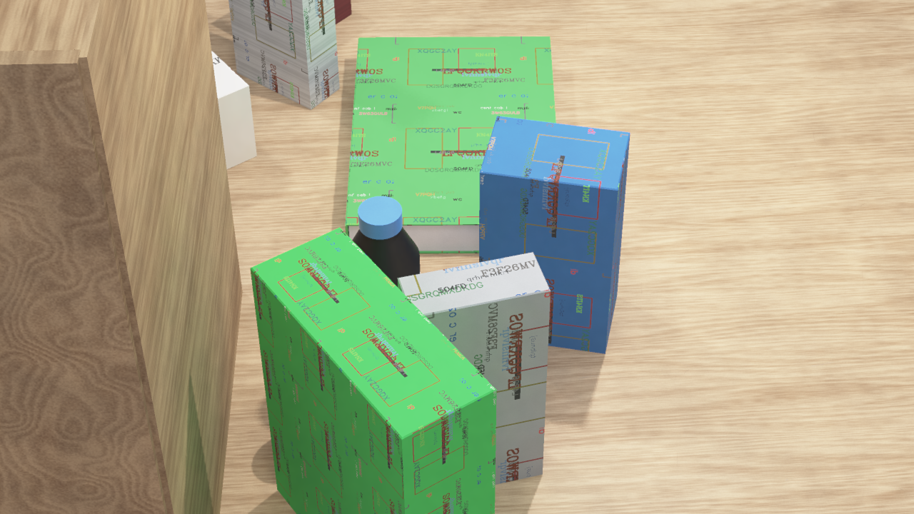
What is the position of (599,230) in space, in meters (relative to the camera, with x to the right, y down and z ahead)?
(0.098, -0.018, 1.175)

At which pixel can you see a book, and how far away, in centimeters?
(438, 126), 140.5 centimeters

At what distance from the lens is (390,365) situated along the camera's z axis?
3.155 ft

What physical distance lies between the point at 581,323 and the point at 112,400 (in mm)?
447

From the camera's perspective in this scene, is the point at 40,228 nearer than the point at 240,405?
Yes

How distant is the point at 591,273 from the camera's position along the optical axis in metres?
1.20

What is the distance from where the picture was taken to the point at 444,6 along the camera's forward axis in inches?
62.34

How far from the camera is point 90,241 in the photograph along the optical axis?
0.81 meters

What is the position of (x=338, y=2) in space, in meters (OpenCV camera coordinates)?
(-0.107, -0.231, 1.551)

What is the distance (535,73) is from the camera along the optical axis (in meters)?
1.46

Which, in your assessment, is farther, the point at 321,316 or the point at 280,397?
the point at 280,397

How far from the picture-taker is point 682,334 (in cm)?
127.1

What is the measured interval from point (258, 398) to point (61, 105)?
1.660 ft

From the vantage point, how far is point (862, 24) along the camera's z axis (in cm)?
155.8

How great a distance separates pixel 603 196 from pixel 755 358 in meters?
0.19

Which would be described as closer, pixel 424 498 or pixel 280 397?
pixel 424 498

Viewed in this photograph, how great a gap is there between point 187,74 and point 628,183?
1.552 ft

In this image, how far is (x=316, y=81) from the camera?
1.46 m
